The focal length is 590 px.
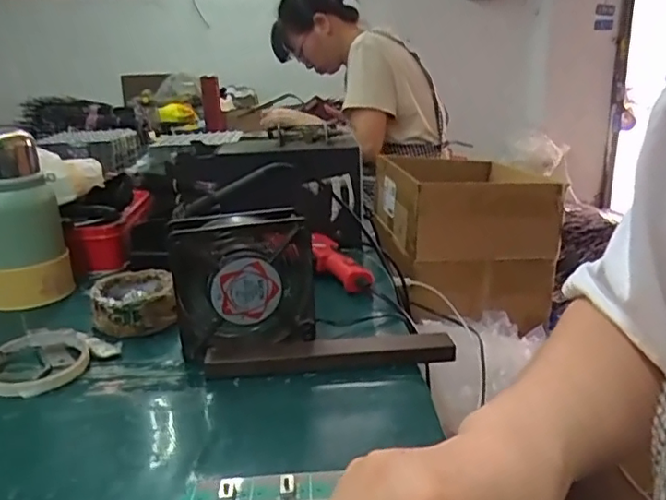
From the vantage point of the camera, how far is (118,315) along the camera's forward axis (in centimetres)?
55.0

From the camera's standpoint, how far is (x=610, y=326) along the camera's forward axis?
1.125ft

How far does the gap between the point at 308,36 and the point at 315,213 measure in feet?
2.918

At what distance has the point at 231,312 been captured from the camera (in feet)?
1.657

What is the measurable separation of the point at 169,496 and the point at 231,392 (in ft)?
0.382

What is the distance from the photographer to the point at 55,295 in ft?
2.094

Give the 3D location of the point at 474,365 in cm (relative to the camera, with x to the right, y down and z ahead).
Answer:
(20.2, 16.5, 83.7)

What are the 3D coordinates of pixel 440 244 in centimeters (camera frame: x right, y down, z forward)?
(18.4, -0.9, 100.4)

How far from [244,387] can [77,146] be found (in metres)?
1.184

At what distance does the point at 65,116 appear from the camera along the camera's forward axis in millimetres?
2235

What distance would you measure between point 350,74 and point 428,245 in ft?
1.934

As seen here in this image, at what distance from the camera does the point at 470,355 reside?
0.847m

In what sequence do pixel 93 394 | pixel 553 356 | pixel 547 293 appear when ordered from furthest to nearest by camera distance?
pixel 547 293 → pixel 93 394 → pixel 553 356

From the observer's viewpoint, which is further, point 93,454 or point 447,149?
point 447,149

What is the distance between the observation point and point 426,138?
4.942ft

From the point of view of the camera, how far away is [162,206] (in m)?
1.052

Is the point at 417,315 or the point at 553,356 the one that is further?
the point at 417,315

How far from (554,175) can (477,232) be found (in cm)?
187.7

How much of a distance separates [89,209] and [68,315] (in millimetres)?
157

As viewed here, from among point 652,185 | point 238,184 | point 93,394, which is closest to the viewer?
point 652,185

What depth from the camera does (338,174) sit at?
745mm

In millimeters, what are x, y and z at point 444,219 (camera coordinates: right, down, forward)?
(188, -52, 995)

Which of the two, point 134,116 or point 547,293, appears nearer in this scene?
point 547,293
